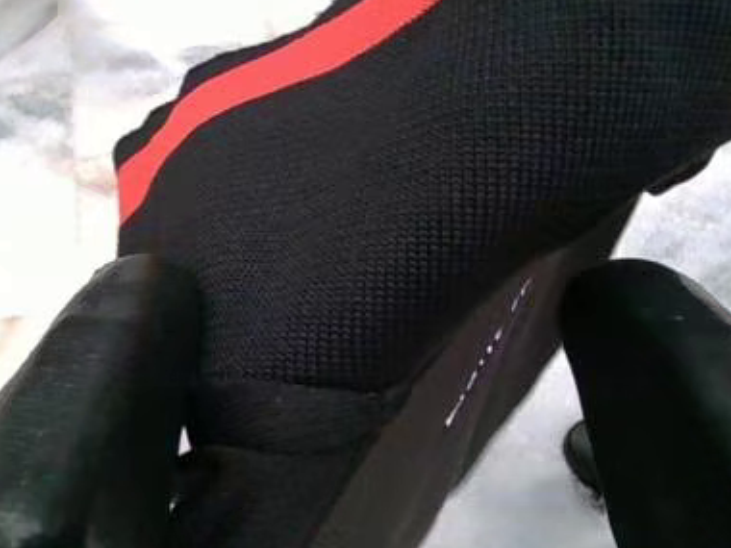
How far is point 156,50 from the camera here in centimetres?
104.4

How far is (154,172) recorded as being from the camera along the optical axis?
0.136 m

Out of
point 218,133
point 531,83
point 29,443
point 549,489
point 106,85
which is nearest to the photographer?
point 29,443

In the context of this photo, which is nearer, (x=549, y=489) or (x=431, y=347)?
(x=431, y=347)

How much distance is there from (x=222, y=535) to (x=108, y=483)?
3.1cm

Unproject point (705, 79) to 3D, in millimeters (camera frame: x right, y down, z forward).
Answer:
(34, -19, 78)

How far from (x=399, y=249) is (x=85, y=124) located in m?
1.001

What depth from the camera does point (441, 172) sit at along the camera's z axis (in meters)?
0.086

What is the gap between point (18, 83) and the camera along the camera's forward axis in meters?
1.022

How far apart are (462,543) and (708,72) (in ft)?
2.555

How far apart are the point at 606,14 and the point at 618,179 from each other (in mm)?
17

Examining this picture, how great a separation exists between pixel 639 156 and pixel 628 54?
10 millimetres

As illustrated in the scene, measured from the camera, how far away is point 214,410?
0.091 m

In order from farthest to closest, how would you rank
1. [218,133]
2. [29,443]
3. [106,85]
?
1. [106,85]
2. [218,133]
3. [29,443]

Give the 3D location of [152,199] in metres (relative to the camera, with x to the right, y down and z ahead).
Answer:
(-0.037, -0.013, 0.133)

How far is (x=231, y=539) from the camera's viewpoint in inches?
3.51

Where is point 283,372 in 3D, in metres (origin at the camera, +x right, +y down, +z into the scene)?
(-0.009, 0.011, 0.088)

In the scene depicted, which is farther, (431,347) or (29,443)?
(431,347)

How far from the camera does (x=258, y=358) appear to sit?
0.089 meters

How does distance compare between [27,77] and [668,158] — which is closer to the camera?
[668,158]

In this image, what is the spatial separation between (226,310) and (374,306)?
0.064 feet

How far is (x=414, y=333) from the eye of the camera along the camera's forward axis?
87mm

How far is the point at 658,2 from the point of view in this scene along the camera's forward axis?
0.077 metres
